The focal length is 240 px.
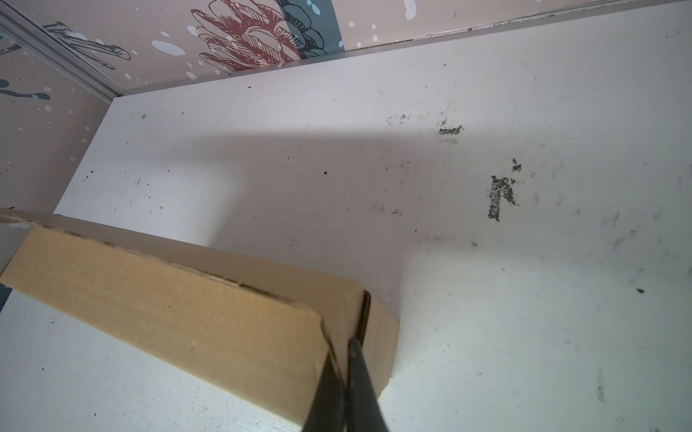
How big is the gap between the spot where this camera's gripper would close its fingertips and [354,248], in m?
0.189

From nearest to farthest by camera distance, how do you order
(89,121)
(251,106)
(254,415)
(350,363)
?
1. (350,363)
2. (254,415)
3. (251,106)
4. (89,121)

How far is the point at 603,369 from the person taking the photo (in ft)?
0.618

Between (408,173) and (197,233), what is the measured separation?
31.6cm

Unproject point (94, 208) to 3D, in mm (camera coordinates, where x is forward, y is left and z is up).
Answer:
(473, 488, 7)

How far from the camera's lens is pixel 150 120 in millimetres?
514

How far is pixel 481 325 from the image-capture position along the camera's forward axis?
8.73 inches

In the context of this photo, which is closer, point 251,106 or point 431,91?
point 431,91

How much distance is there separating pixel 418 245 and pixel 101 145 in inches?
27.88

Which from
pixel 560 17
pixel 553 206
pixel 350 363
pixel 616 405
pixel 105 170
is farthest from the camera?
pixel 105 170

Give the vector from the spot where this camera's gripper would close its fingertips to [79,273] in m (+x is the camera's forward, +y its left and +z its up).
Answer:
(0.052, 0.158, 0.016)

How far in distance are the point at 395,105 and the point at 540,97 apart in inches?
6.37

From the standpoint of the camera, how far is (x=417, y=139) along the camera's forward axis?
0.995 ft

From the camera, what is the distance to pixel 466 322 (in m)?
0.226

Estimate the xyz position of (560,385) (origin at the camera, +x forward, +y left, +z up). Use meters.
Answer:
(0.193, -0.171, -0.129)

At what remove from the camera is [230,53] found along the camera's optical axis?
1.575ft

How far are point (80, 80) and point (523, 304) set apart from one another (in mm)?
949

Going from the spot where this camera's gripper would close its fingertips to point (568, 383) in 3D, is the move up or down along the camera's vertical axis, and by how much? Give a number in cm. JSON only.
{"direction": "down", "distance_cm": 7.6}

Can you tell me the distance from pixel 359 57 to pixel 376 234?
27.1 cm

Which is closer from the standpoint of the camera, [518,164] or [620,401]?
[620,401]

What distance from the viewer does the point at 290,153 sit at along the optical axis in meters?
0.361

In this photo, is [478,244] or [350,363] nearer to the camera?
[350,363]

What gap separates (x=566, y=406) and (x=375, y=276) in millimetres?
177

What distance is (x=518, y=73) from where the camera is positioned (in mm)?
291

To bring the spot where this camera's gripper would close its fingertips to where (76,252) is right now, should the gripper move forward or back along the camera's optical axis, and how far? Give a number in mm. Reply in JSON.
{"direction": "forward", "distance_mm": 55}

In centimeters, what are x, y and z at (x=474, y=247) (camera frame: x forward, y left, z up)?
(24.4, -13.0, -3.3)

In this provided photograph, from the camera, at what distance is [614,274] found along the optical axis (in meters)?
0.205
